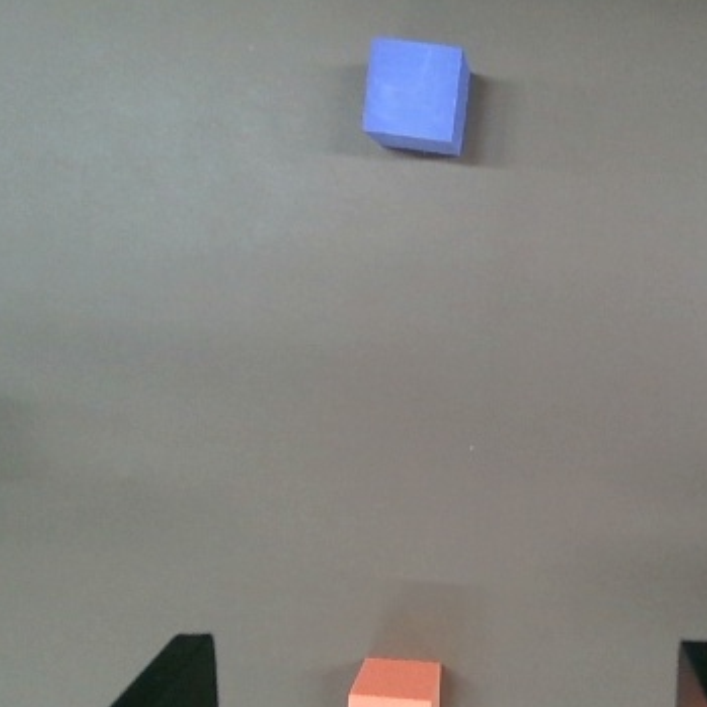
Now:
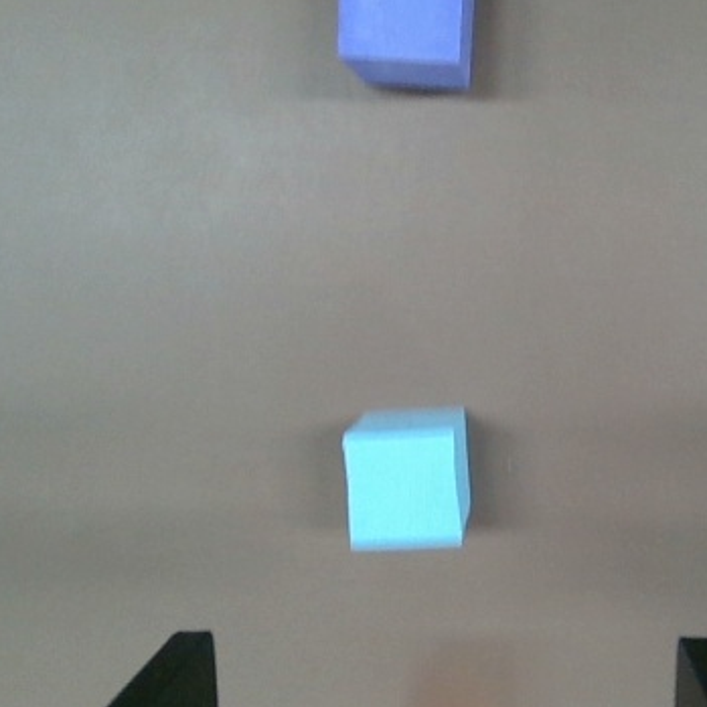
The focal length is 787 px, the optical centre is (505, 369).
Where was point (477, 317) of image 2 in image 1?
[454, 331]
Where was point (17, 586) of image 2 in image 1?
[73, 517]
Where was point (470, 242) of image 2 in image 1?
[454, 273]
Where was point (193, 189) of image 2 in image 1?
[242, 215]
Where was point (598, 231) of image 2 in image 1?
[553, 273]
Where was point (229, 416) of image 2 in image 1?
[255, 394]
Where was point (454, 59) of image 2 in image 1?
[448, 138]
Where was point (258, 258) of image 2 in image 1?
[288, 272]
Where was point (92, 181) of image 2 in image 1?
[164, 203]
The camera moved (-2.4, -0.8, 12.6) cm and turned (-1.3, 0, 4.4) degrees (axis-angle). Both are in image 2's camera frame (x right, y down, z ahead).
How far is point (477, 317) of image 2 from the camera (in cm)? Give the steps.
In image 1: (454, 331)
Lens distortion: small
Without the rotation = (454, 331) rotated by (1.3, 0, -4.4) degrees = (450, 317)
Parallax in x = 450 - 477 = -27 px
Pixels from centre = 450 - 505 = -55 px
Depth = (focal length × move right - pixels from centre × move ahead) / parallax = (787 × (-2.4) - (-55) × 12.6) / (-27) = (-1888.8 - (-693)) / (-27) = -1195.8 / (-27) = 44.3 cm
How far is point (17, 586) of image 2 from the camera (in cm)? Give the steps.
In image 1: (73, 517)
Lens distortion: small
Without the rotation = (73, 517) rotated by (1.3, 0, -4.4) degrees = (87, 531)
Parallax in x = 87 - 17 = 70 px
Pixels from centre = 87 - 505 = -418 px
Depth = (focal length × move right - pixels from centre × move ahead) / parallax = (787 × (-2.4) - (-418) × 12.6) / 70 = (-1888.8 - (-5266.8)) / 70 = 3378 / 70 = 48.3 cm
